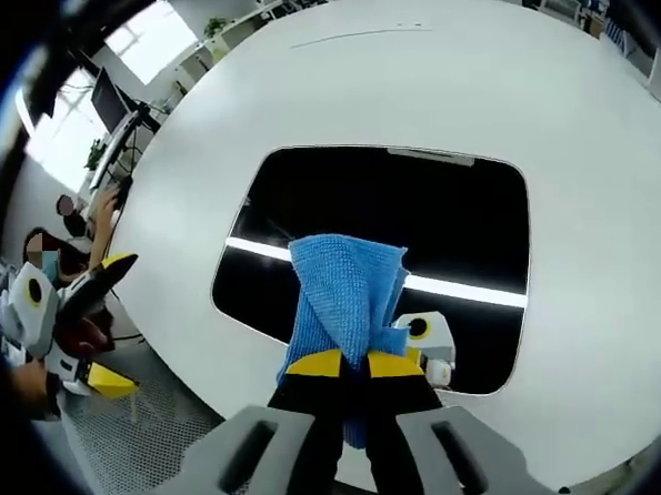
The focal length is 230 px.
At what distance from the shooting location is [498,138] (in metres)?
0.146

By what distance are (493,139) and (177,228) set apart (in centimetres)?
35.2

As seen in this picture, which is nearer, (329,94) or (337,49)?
(329,94)

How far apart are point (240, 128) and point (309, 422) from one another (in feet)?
1.078

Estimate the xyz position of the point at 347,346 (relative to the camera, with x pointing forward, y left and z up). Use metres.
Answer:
(0.100, -0.007, -0.045)

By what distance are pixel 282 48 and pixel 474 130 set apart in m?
0.477

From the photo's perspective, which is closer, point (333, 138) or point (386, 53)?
point (333, 138)

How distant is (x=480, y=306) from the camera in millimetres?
112

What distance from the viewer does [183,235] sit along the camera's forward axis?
236 millimetres

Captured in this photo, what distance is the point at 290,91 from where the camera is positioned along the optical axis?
0.268 meters

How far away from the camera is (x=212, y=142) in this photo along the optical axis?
0.290 meters

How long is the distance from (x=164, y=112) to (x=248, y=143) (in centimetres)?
449.5

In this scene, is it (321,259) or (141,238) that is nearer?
(321,259)

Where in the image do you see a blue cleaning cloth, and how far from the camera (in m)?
[346,293], 0.108 m

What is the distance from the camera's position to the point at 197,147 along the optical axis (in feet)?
1.013

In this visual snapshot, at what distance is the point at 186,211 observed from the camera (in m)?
0.252

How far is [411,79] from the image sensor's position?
0.203 metres

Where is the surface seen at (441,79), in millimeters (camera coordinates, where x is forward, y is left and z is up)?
(190, -122, 189)

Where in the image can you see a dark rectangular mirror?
[418, 215]
